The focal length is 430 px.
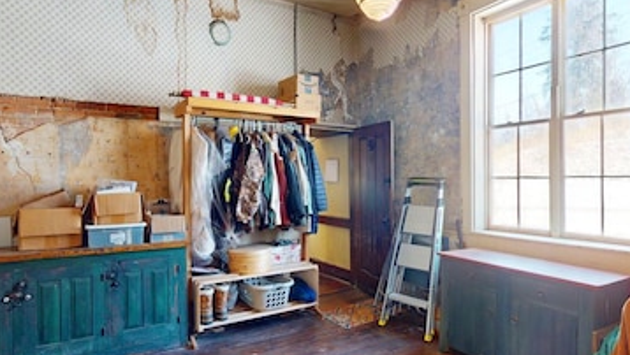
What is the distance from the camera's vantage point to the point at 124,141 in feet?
12.6

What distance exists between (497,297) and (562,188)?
38.9 inches

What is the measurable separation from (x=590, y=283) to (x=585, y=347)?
36 cm

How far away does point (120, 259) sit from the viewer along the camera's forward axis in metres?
3.23

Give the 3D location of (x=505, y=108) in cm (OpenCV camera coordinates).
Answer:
(160, -57, 368)

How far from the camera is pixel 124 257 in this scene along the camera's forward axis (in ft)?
10.6

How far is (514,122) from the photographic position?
358 cm

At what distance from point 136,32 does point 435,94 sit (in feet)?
9.00

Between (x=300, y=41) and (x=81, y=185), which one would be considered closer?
(x=81, y=185)

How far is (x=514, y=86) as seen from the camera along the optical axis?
3625mm

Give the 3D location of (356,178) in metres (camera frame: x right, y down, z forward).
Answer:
(0.50, 0.03, 5.17)

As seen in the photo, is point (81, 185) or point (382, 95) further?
point (382, 95)

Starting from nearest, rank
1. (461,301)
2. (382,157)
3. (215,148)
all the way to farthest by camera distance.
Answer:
(461,301)
(215,148)
(382,157)

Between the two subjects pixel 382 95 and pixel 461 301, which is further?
pixel 382 95

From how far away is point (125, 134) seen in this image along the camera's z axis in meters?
3.87

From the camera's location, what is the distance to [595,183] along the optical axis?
3017 millimetres

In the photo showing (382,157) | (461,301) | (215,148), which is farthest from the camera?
(382,157)

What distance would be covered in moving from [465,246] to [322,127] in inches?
83.2

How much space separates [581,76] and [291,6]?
2.91 meters

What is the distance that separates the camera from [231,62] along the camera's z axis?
441 cm

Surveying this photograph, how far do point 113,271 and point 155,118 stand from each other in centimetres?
147

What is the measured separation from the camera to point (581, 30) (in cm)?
317

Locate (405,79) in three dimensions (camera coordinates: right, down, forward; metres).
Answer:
(0.92, -0.96, 4.47)
